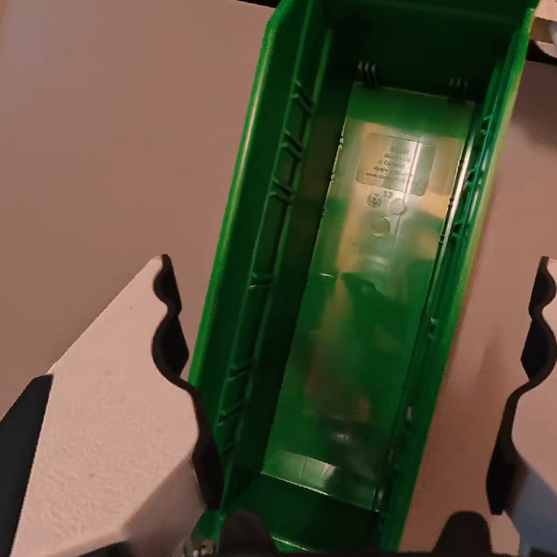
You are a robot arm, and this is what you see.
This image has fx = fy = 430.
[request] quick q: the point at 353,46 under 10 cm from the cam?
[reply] no
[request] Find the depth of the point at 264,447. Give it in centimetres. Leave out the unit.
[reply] 27.1
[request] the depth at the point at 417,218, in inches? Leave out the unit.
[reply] 9.7
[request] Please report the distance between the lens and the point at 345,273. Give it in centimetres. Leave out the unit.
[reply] 26.2
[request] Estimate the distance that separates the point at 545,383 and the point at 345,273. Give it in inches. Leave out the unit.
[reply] 7.5
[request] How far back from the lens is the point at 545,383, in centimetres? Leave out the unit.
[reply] 7.3
